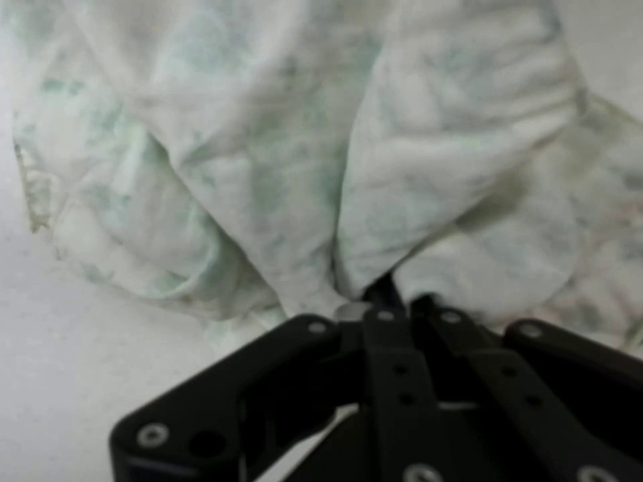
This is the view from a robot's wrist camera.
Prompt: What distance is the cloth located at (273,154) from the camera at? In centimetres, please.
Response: 13.5 centimetres.

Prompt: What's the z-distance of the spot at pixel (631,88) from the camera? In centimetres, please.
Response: Roughly 14.7 centimetres from the viewpoint.

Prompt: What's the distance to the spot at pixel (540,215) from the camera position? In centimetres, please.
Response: Approximately 14.0 centimetres.

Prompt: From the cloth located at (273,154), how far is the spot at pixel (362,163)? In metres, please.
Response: Around 0.024 metres, point to point.

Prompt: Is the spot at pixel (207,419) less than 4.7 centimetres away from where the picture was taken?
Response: No

